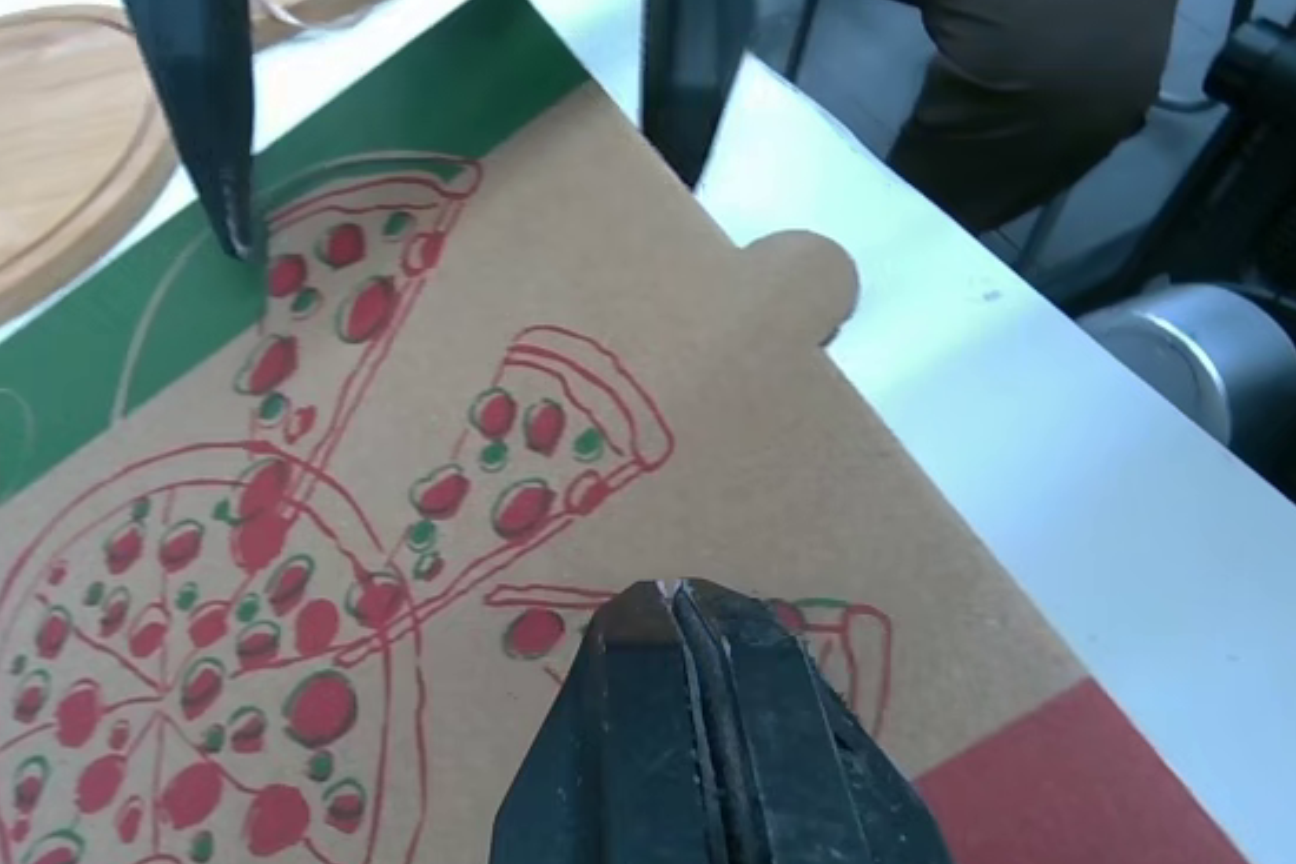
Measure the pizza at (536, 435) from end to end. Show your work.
Real size: about 3.7 cm
Edges: (410, 520), (629, 374)
Size in the image = sqrt((629 - 410)^2 + (520 - 374)^2) = 263 px
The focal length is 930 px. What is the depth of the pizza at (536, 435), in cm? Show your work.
Depth = focal length * real size / size in the image = 930 * 3.7 / 263 = 13.1 cm
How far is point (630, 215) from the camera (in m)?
0.138
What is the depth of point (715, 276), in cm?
12.7
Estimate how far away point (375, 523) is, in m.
0.133
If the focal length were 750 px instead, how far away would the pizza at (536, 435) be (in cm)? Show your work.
Depth = focal length * real size / size in the image = 750 * 3.7 / 263 = 10.6 cm
